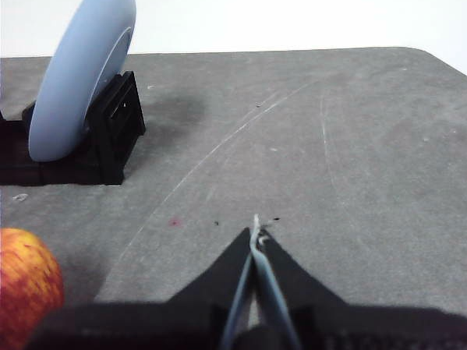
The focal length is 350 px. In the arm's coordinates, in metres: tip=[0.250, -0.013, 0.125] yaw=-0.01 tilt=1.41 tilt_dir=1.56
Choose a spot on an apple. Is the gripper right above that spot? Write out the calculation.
Apple: at (32, 290)
Going straight down, the gripper lands: below the picture
Gap right in the picture ≈ -0.121 m
Gap up in the picture ≈ 0.032 m
Picture right, in the arm's axes = (cos(yaw), sin(yaw)) = (cos(-0.01), sin(-0.01)) = (1.000, -0.010)
Picture up, in the arm's axes = (-sin(yaw), cos(yaw)) = (0.010, 1.000)
Move = gap right * picture right + gap up * picture up = -0.121 * (1.000, -0.010) + 0.032 * (0.010, 1.000) = (-0.121, 0.033) m
New position = tip + move = (0.250, -0.013) + (-0.121, 0.033) = (0.129, 0.020) m
Distance to move = sqrt((-0.121)^2 + 0.033^2) = 0.125 m
Lined up (within 0.02 m)? 0.125 >= 0.02, so no
